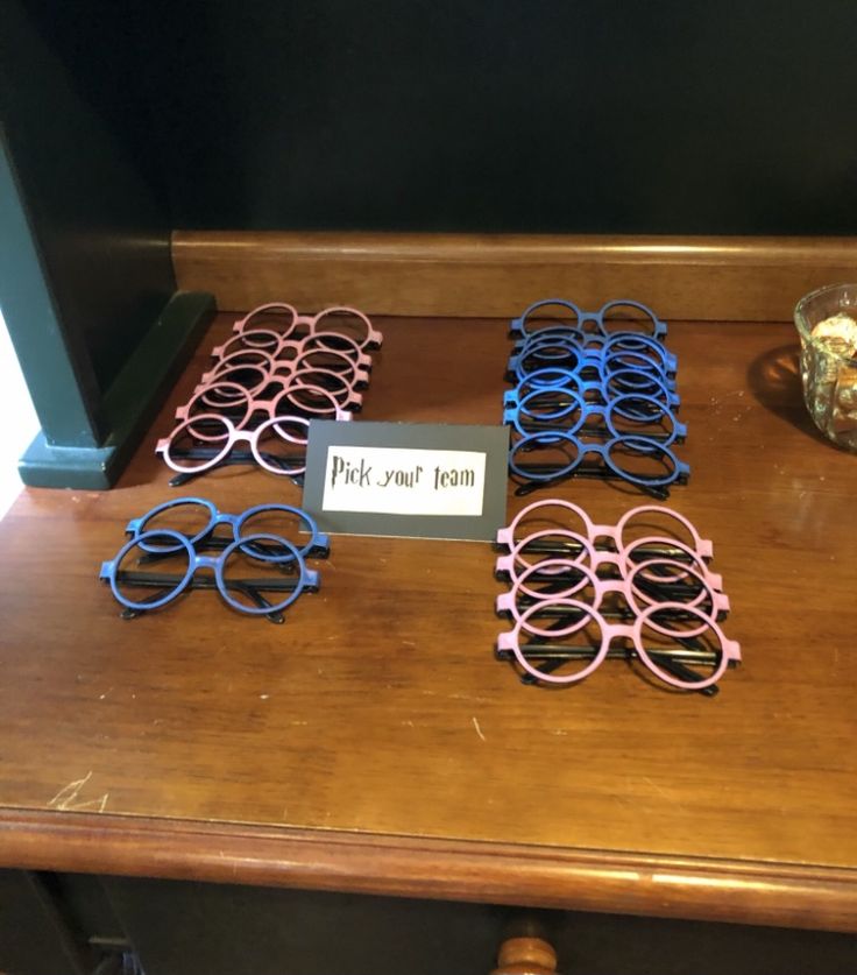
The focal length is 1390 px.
Going by longest dimension, the larger of the black sign card and the white paper label is the black sign card.
Taking its longest dimension, the blue eyeglass frame near (212,564) measures about 13.9 cm.
Measured end to end, the pink plastic frame near (616,634) is approximately 14.6 cm.
